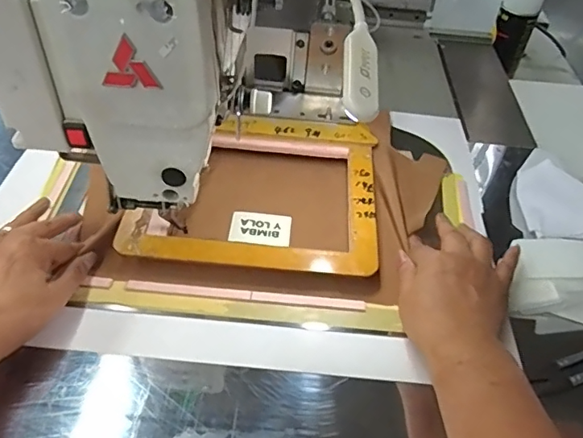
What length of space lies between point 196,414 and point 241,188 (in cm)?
24.4

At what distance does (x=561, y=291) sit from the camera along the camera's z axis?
45.2 cm

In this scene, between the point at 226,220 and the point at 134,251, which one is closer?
the point at 134,251

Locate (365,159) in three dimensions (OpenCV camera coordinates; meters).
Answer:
(0.080, -0.064, 0.549)

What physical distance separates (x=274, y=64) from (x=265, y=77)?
0.067ft

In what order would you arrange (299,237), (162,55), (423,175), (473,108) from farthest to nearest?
(473,108) → (423,175) → (299,237) → (162,55)

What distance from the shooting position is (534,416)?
312mm

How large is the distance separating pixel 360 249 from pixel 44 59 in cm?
29.3

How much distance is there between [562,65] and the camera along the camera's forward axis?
1.053 meters

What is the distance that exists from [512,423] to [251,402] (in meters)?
0.182

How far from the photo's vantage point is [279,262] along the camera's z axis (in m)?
0.459

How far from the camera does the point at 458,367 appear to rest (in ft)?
1.127

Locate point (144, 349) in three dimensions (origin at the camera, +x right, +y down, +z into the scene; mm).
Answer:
(-118, 105, 404)

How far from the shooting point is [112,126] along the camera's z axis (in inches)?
14.01

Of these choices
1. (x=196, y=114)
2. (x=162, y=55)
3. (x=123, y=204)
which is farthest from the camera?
(x=123, y=204)

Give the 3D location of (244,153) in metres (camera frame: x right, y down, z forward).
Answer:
(-0.054, -0.075, 0.576)

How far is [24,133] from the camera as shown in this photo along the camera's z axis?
0.362 m

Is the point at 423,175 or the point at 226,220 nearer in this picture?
the point at 226,220

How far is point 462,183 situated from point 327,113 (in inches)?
6.81

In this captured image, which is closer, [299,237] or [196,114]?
[196,114]

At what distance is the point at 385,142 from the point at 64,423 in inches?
16.69

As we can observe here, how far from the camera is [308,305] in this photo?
44.7 centimetres

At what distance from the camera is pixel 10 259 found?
38.0 cm
